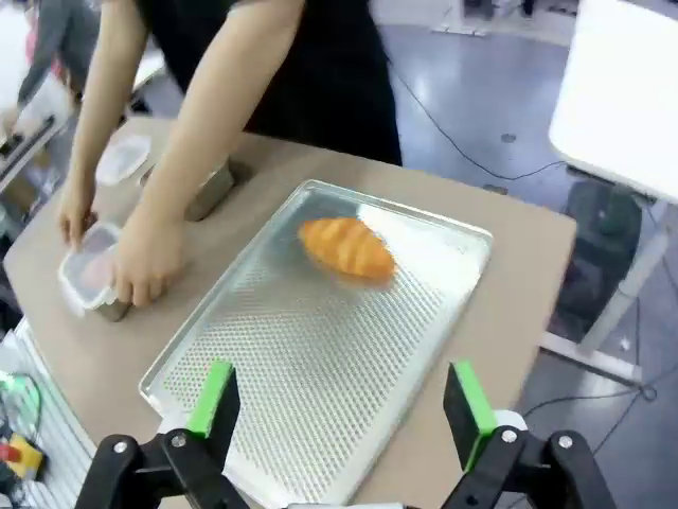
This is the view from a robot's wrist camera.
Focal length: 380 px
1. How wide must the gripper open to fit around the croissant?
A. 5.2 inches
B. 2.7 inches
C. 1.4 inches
B
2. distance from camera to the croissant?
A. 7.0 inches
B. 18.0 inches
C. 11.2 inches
B
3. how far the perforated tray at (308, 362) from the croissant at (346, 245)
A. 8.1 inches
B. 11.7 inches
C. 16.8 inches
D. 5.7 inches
D
